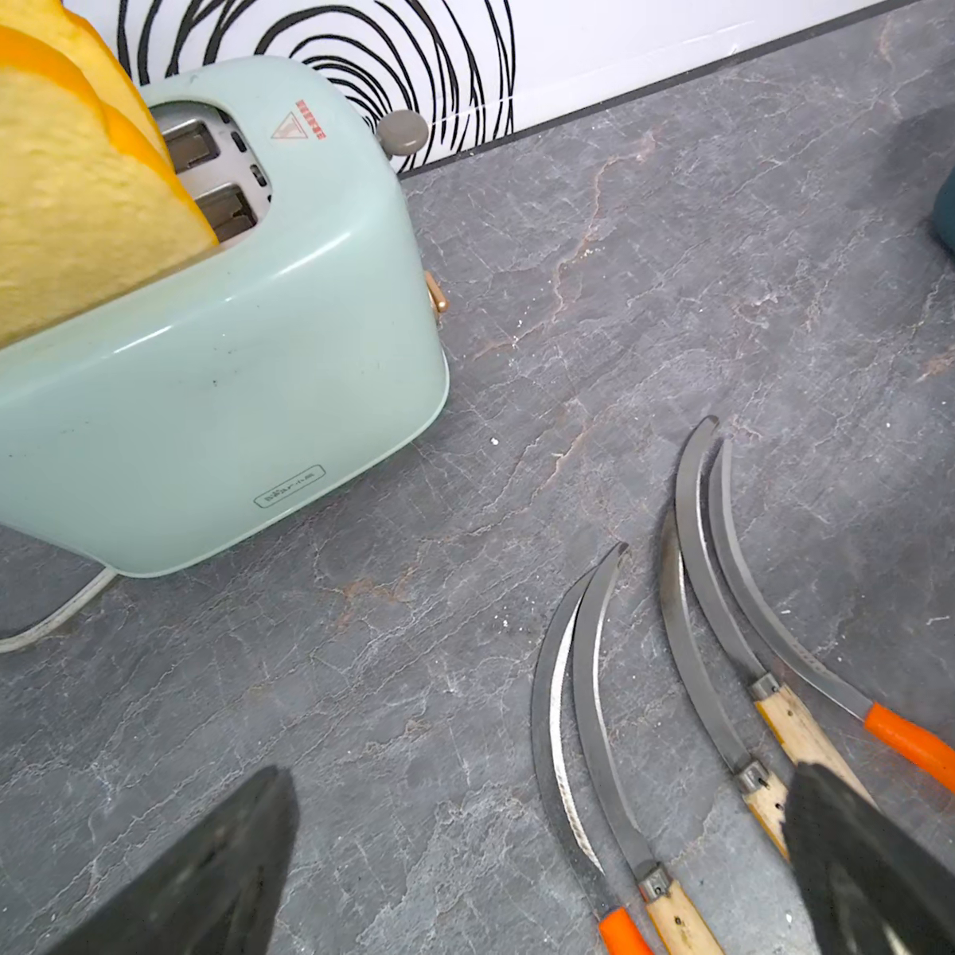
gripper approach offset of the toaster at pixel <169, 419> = 142 mm
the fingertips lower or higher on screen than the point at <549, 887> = higher
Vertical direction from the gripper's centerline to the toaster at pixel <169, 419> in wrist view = up
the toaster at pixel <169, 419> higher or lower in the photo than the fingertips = higher
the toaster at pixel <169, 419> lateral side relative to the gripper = left
